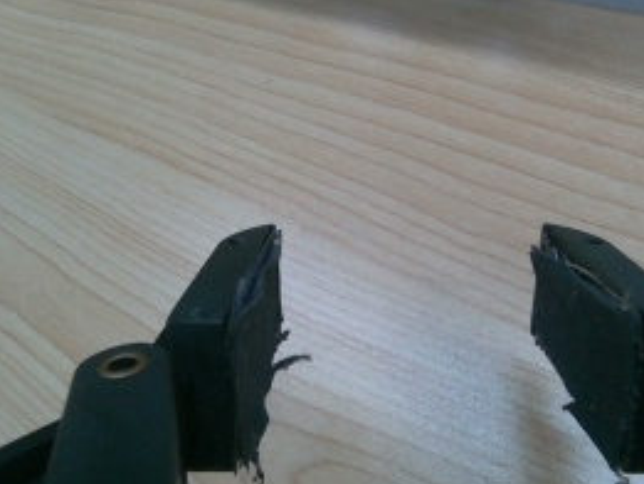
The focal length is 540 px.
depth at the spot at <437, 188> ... 0.157 m.
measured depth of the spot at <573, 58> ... 0.175 m.
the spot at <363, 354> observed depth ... 0.134 m.
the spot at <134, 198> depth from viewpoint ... 0.184 m.
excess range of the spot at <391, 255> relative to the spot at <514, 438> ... 0.033 m.
